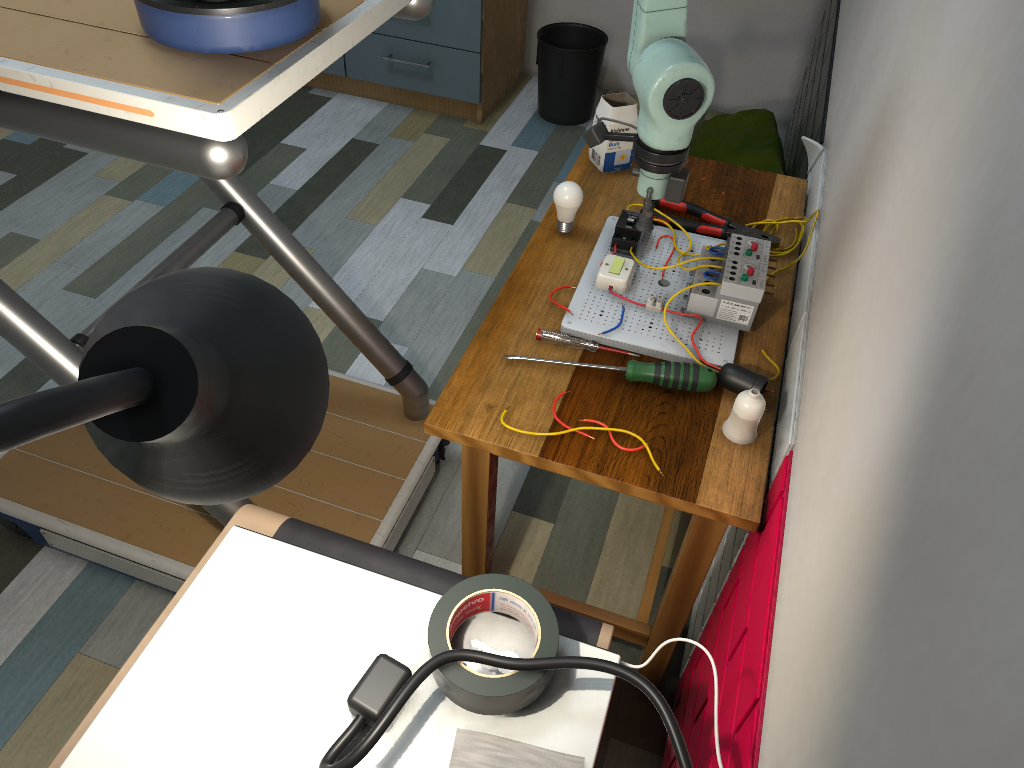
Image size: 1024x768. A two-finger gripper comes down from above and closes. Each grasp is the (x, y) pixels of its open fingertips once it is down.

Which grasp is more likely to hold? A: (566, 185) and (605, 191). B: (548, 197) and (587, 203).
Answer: B

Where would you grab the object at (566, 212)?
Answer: [[546, 200], [587, 207]]

